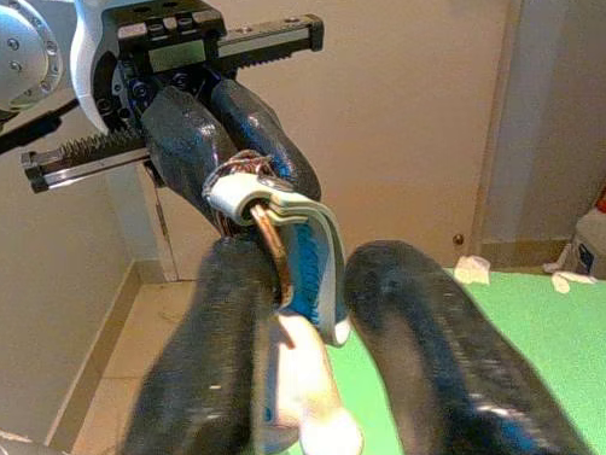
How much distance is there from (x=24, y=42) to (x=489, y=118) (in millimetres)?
1102

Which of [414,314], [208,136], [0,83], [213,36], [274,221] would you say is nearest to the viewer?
[414,314]

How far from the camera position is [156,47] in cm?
15.0

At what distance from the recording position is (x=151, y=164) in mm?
174

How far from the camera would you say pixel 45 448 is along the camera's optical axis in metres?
0.41

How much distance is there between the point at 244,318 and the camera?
0.07 metres

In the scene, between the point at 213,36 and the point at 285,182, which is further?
the point at 213,36

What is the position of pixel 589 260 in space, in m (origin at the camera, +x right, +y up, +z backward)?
(0.672, -0.076, -1.166)

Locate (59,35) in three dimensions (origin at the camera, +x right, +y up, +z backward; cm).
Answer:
(-12.1, 9.5, -23.3)

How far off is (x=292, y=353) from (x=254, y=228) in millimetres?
35

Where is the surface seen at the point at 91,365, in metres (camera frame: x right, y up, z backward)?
(-0.523, -0.339, -1.166)

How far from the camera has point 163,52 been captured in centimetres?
15.1

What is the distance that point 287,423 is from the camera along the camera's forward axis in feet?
0.38

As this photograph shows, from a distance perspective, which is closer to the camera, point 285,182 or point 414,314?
point 414,314

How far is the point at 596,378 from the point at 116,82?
21.97 inches

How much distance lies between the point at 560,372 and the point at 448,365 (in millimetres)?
552

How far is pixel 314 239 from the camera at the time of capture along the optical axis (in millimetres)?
108

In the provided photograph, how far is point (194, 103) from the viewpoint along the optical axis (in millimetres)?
138

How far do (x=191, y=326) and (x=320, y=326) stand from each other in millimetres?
60

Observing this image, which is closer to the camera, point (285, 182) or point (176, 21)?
point (285, 182)

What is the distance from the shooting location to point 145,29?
0.483 feet

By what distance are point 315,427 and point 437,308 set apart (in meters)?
0.06

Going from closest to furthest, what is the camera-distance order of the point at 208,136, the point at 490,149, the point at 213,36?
1. the point at 208,136
2. the point at 213,36
3. the point at 490,149
